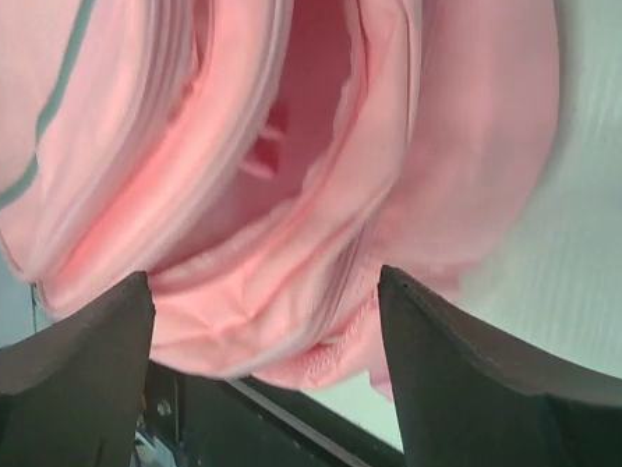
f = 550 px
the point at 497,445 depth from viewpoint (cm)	7
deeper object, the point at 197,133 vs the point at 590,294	point at 590,294
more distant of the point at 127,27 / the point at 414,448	point at 127,27
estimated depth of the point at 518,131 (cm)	21
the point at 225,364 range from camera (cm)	26
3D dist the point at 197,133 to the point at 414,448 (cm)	12
